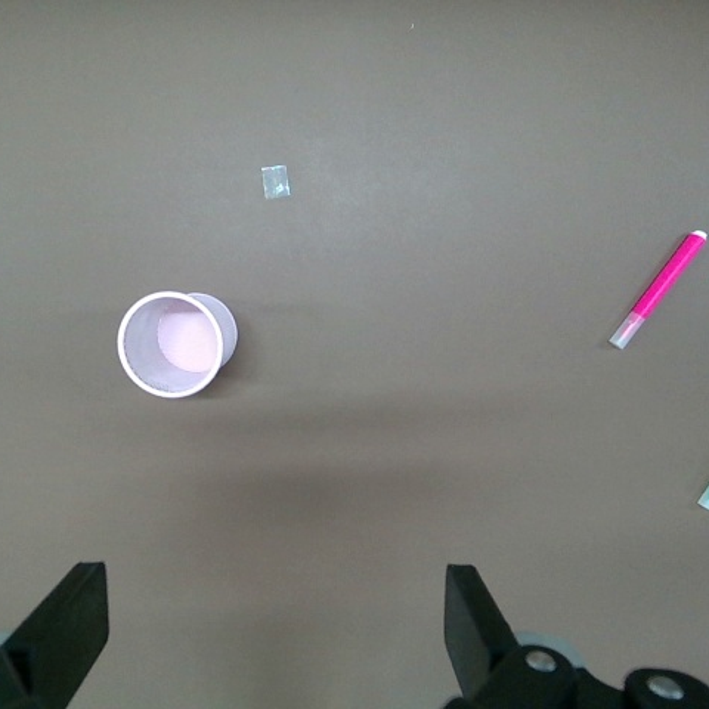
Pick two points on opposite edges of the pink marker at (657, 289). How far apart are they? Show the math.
True span ≈ 13.0 cm
Edges: (614, 346), (702, 231)
Apparent span = sqrt((702 - 614)^2 + (346 - 231)^2) = 145 px
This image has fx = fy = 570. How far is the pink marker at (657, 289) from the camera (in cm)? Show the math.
Depth = focal length * true span / apparent span = 570 * 13.0 / 145 = 51.1 cm
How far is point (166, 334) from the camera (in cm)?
55.3
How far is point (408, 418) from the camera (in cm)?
57.6
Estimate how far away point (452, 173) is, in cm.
53.4
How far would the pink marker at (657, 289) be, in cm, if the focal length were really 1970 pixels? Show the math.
Depth = focal length * true span / apparent span = 1970 * 13.0 / 145 = 176.6 cm
